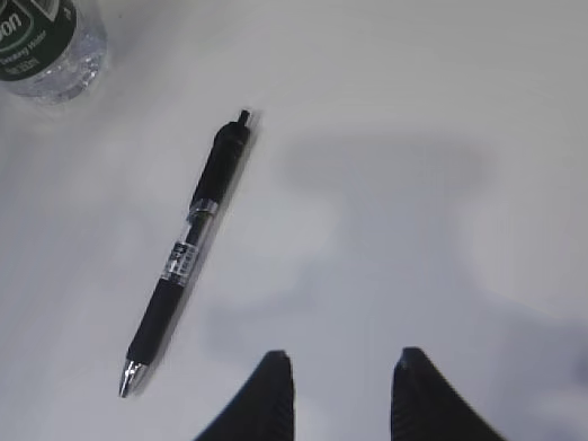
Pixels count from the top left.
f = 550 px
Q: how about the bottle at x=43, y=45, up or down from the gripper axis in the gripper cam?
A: up
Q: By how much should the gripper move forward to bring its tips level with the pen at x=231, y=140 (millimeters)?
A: 174 millimeters
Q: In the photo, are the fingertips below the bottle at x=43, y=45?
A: yes
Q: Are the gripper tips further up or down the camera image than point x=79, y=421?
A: up
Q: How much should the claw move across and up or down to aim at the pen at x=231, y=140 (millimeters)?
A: left by 50 millimeters and up by 9 millimeters
